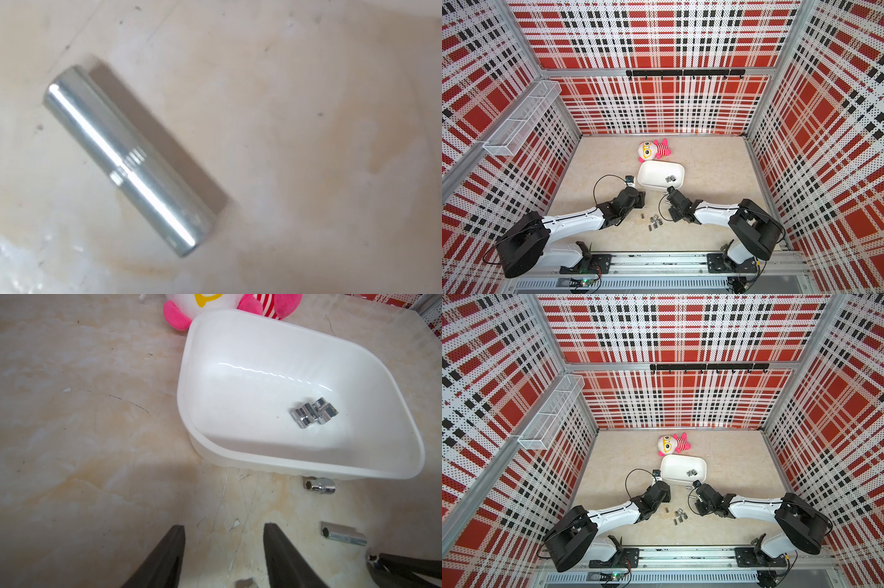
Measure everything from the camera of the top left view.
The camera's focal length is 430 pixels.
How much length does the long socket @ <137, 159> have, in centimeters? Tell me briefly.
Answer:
Around 4.7 centimeters long.
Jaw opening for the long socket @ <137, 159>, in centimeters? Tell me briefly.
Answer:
The long socket @ <137, 159>: about 1.1 centimeters.
